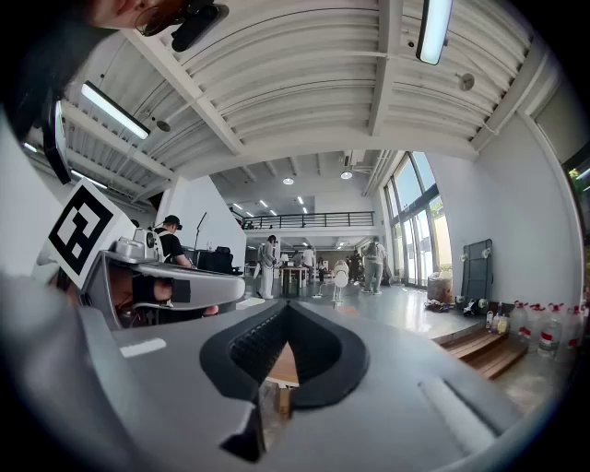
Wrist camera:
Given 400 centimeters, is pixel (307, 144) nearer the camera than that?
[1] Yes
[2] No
[1]

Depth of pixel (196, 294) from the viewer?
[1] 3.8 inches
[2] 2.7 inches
[1]

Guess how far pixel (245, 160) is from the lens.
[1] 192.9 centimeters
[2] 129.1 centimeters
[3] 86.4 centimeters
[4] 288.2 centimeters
[1]

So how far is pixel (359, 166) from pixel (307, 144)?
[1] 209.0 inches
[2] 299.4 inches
[1]

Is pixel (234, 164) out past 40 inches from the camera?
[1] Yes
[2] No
[1]

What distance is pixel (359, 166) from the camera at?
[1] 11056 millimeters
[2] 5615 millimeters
[2]

